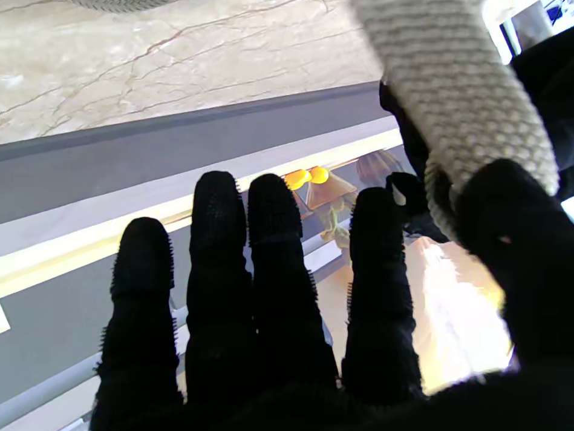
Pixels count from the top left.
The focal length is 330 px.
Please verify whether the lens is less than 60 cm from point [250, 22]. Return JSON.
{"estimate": true}
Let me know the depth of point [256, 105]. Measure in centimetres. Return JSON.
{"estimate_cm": 54.5}
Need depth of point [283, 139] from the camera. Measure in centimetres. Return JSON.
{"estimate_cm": 55.5}
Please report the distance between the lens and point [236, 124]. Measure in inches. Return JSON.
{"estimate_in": 20.3}
